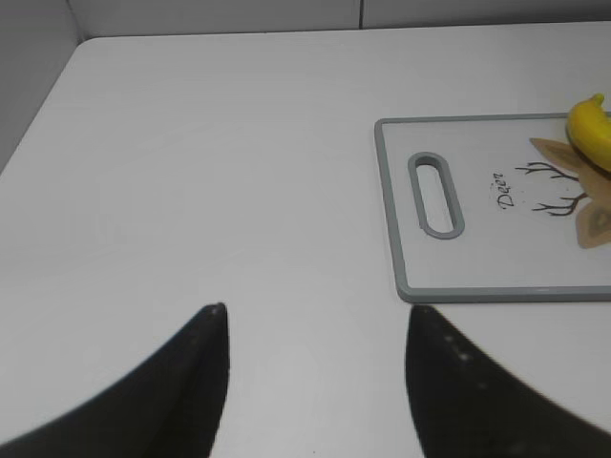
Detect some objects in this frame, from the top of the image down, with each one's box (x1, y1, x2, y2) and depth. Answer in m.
yellow banana: [567, 94, 611, 172]; 0.463 m
white cutting board: [376, 114, 611, 302]; 0.406 m

